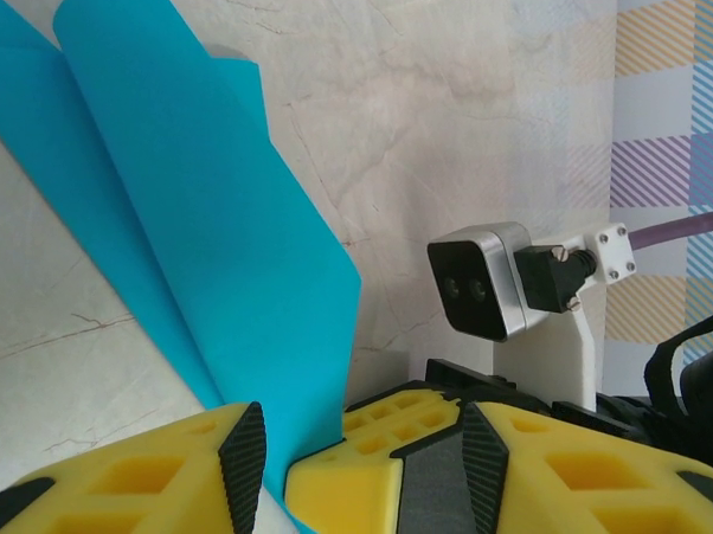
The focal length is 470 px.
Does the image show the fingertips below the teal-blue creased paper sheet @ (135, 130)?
Yes.

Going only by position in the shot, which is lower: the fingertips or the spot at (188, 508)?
The spot at (188, 508).

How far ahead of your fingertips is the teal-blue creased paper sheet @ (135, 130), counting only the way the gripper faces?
About 4.8 cm.

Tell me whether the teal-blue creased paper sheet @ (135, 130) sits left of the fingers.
yes

